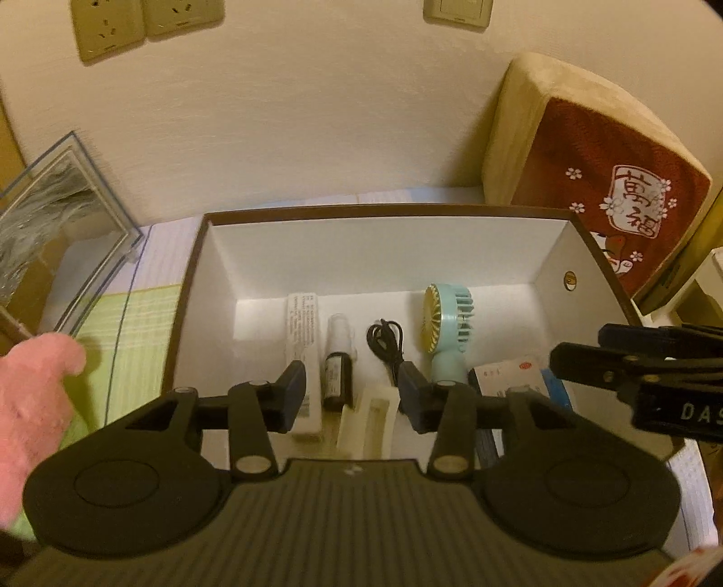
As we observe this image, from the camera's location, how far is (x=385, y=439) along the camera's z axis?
0.773 ft

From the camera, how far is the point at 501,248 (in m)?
0.306

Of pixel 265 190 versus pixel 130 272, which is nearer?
pixel 130 272

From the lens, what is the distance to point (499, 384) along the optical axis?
9.75 inches

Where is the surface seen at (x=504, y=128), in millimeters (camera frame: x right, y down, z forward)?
(179, -187, 339)

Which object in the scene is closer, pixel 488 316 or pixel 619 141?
pixel 619 141

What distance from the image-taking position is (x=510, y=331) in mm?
326

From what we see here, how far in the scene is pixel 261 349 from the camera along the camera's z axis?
0.995 ft

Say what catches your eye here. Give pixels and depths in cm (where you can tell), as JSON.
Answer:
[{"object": "coiled black cable", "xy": [387, 343]}, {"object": "teal hand fan", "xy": [445, 325], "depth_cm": 26.4}, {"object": "clear plastic case", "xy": [59, 217]}, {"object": "cream holder", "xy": [373, 420], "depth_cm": 24.4}, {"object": "pink plush toy", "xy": [36, 398]}, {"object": "long white carton", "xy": [303, 330], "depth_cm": 27.5}]

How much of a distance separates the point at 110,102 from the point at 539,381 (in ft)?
1.699

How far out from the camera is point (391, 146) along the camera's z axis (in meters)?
0.408

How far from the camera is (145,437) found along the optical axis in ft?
0.201

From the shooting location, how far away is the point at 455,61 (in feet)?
1.065

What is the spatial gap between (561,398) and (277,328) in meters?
0.277

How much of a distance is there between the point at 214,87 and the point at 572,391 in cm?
49.2

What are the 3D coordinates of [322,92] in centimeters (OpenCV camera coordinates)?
(-3.4, -21.8, 33.4)

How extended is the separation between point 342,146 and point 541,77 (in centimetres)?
24.9

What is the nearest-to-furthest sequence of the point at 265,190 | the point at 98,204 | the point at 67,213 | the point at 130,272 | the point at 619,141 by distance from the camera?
the point at 619,141 → the point at 67,213 → the point at 98,204 → the point at 130,272 → the point at 265,190
